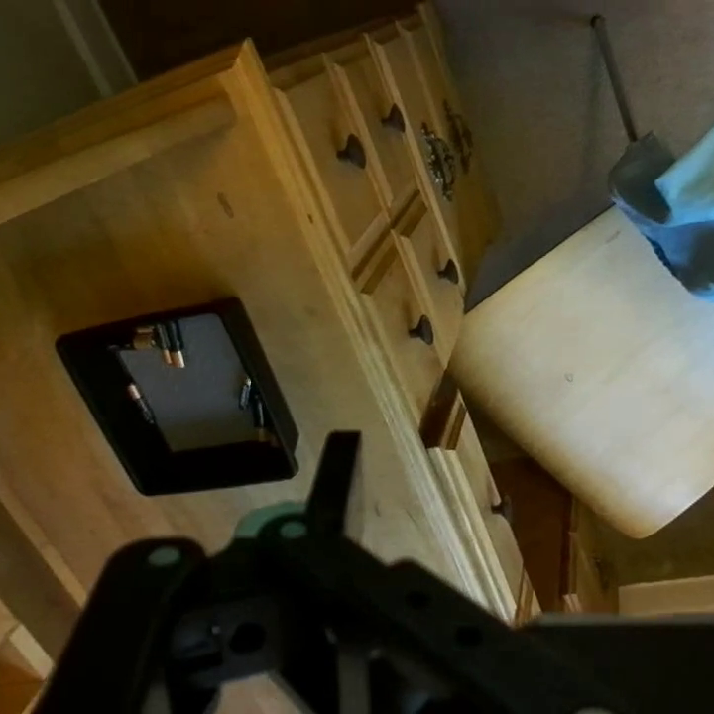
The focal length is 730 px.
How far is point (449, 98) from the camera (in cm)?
111.5
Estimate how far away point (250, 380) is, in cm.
62.4
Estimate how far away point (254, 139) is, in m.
0.56
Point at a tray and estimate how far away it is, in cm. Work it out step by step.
Pixel: (181, 475)
Opposite edges: (158, 312), (200, 491)
Size in the image = √((200 − 158)² + (491 − 312)²) = 184 px
Real size ≈ 17.1 cm
Distance = focal length × real size / size in the image = 730 × 17.1 / 184 = 67.8 cm
